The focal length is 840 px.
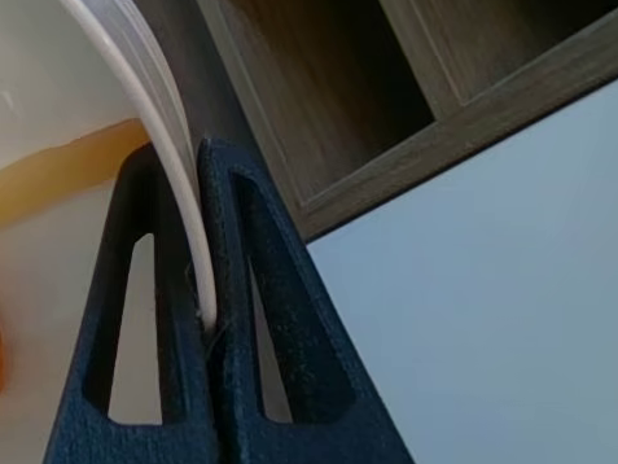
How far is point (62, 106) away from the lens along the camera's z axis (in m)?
0.131

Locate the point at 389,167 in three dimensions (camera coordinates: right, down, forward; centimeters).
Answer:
(3.7, -3.2, 43.2)

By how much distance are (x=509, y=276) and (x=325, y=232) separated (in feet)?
0.411

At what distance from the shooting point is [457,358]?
1.411 feet

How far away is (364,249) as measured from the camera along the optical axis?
0.461 m

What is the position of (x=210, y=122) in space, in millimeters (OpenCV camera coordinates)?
(-80, -87, 665)

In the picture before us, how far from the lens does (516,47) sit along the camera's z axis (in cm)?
41.6

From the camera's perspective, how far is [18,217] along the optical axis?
143 millimetres

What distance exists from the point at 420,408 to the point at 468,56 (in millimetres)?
183

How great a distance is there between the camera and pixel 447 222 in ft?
1.336

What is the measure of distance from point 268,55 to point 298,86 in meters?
0.027

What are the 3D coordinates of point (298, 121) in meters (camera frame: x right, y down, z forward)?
(-0.008, -0.067, 0.513)

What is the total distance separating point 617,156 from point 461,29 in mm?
112

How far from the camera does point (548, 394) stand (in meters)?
0.391

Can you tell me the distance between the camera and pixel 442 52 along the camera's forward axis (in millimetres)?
405

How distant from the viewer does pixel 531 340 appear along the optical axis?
1.278 feet

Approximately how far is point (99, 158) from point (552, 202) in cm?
26.0
